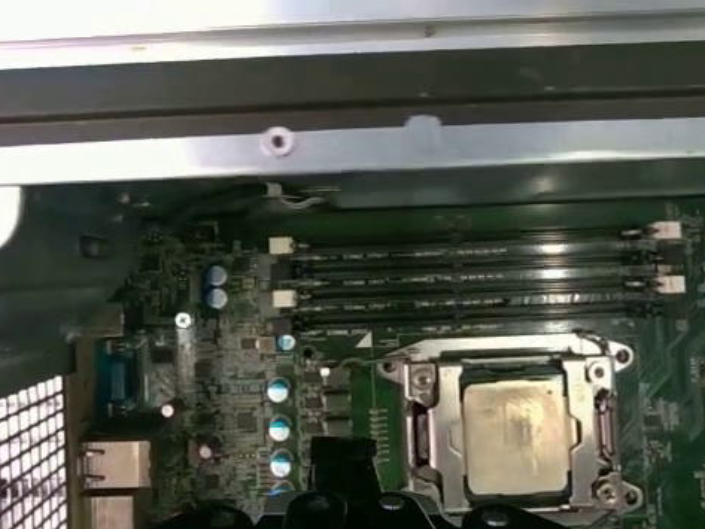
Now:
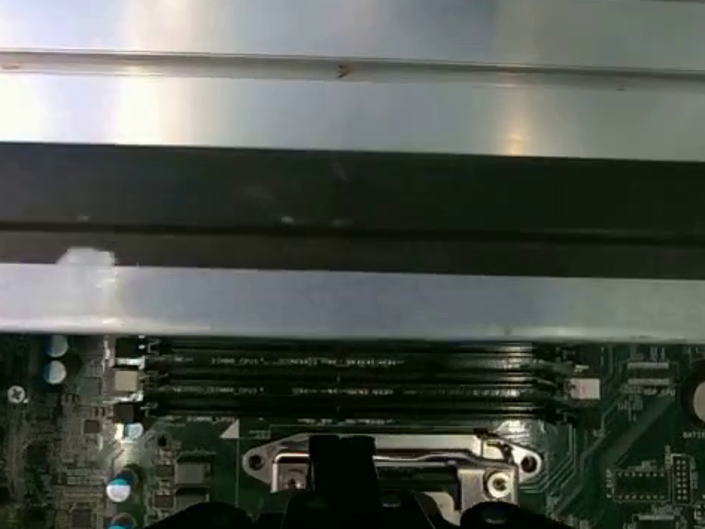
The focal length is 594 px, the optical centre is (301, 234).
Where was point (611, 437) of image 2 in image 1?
[694, 329]
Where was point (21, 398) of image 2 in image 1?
[187, 322]
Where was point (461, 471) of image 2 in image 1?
[565, 363]
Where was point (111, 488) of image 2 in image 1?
[271, 391]
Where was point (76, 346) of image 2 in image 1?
[233, 274]
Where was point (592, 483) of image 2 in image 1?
[678, 370]
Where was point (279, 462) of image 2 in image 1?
[409, 364]
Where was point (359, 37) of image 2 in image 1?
[443, 0]
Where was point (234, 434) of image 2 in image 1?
[368, 343]
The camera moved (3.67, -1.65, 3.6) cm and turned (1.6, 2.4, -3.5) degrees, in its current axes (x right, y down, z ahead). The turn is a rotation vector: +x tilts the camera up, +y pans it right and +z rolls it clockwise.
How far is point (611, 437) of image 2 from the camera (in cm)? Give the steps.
Same point in image 1: (694, 329)
Lens distortion: small
Without the rotation = (694, 329) rotated by (-1.6, -2.4, 3.5) degrees = (654, 366)
Disparity in y = 366 - 437 = -71 px
Pixels from centre = 366 - 234 = 132 px
Depth = (focal length * move down - pixels from centre * move ahead) / disparity = (594 * (-1.65) - 132 * 3.6) / (-71) = (-980.1 - 475.2) / (-71) = -1455.3 / (-71) = 20.5 cm
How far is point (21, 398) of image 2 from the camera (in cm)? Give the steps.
Same point in image 1: (187, 322)
Lens distortion: small
Without the rotation = (187, 322) rotated by (-1.6, -2.4, 3.5) degrees = (155, 332)
Disparity in x = 155 - 21 = 134 px
Pixels from centre = 155 - 301 = -146 px
Depth = (focal length * move right - pixels from centre * move ahead) / disparity = (594 * 3.67 - (-146) * 3.6) / 134 = (2179.98 - (-525.6)) / 134 = 2705.58 / 134 = 20.2 cm
